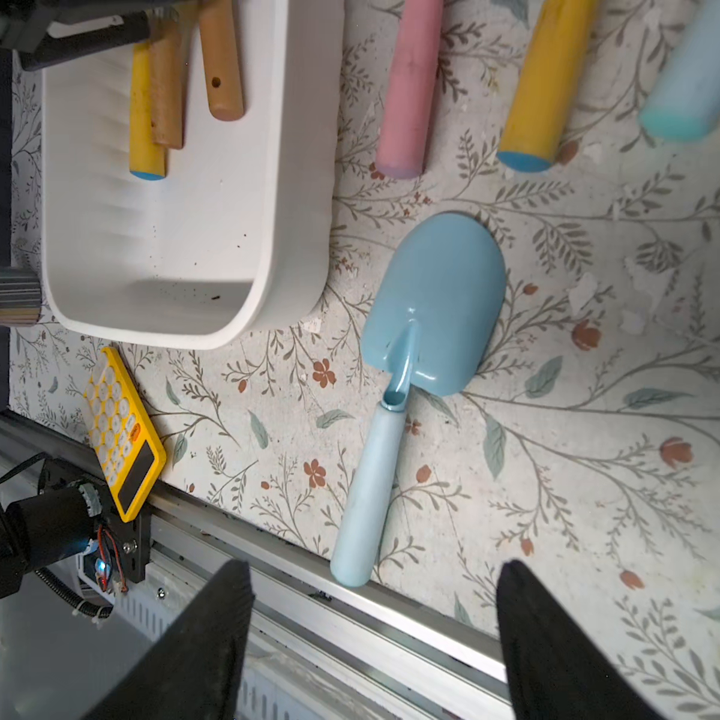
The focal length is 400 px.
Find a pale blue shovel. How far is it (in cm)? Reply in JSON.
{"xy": [433, 313], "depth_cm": 20.6}
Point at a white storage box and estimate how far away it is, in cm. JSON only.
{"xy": [189, 258], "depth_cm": 32.6}
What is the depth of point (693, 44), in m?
0.15
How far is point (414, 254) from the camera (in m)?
0.22
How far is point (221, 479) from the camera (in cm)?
32.1
